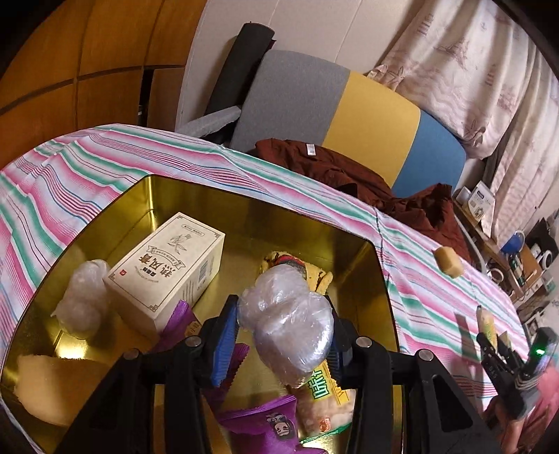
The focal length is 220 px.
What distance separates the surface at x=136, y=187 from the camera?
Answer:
~18.9 centimeters
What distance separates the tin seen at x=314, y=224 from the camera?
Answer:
~22.9 centimeters
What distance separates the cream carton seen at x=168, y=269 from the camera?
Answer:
~13.3 centimeters
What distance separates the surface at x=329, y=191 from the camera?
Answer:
~39.5 centimeters
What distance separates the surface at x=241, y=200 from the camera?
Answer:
~22.2 centimeters
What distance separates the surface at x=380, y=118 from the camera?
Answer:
~73.0 centimeters
